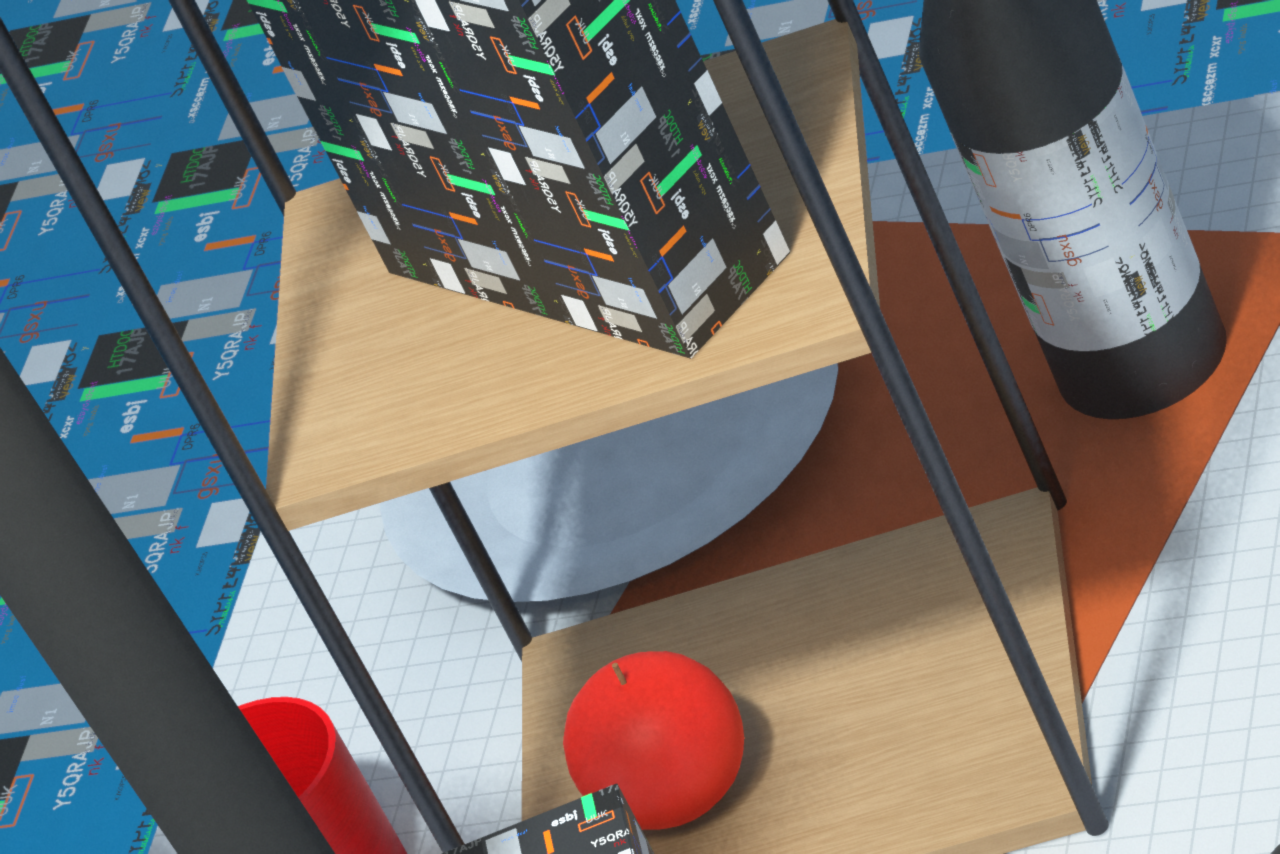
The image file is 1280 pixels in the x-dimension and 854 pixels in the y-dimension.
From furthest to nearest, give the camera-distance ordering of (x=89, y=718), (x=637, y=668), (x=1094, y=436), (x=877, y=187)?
(x=877, y=187)
(x=1094, y=436)
(x=637, y=668)
(x=89, y=718)

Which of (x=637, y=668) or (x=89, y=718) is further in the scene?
(x=637, y=668)

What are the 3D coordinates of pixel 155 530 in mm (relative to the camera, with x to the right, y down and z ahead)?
(-342, 73, 3486)

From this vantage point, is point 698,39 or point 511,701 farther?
point 698,39

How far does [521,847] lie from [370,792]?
0.29 m

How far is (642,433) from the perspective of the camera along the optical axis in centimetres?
221.1

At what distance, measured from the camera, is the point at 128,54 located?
3.98m

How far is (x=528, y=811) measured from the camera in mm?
2038

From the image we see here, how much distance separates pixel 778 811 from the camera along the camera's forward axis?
198.2cm

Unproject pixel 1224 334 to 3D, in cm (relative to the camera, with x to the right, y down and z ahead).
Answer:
(25.0, -4.0, 211.5)

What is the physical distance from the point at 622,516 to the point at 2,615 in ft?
4.53

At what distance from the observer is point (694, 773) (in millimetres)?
1959

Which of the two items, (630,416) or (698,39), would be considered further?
(698,39)

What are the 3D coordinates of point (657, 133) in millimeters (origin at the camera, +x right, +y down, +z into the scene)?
(6, -104, 1754)

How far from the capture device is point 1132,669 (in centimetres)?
198.7

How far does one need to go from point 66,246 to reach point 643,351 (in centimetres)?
204.9

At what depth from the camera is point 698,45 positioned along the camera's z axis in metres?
3.69

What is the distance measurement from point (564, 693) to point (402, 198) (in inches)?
12.28

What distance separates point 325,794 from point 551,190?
1.099 ft

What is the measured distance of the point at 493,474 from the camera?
2.23m

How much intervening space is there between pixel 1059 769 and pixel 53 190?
6.851 ft

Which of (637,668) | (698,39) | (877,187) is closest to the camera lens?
(637,668)

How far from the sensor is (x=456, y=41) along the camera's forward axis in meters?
1.74
